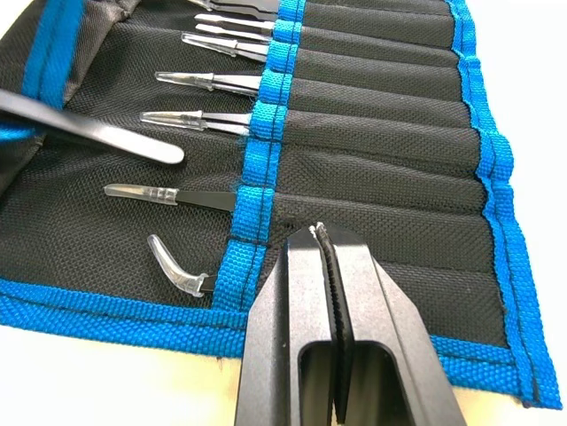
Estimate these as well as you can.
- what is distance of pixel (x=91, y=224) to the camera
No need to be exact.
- 12 cm
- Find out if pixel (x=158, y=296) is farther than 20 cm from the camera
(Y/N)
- N
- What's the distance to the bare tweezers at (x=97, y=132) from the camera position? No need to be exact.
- 11 cm
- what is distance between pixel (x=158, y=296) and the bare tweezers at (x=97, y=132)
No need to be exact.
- 6 cm
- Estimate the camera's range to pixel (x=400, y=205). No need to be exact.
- 10 cm
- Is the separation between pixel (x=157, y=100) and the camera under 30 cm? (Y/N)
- Y
